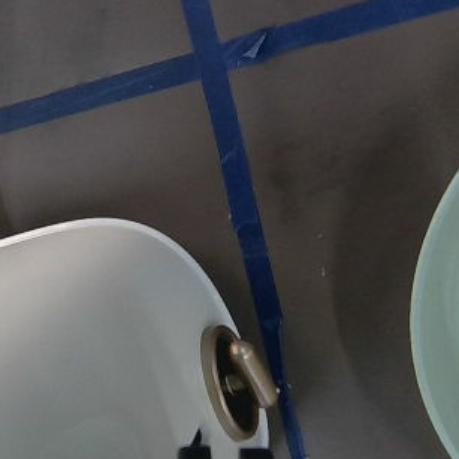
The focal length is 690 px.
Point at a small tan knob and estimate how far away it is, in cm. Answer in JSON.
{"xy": [232, 383], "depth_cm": 22.9}
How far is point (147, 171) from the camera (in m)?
0.27
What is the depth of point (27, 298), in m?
0.19
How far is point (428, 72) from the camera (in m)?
0.23
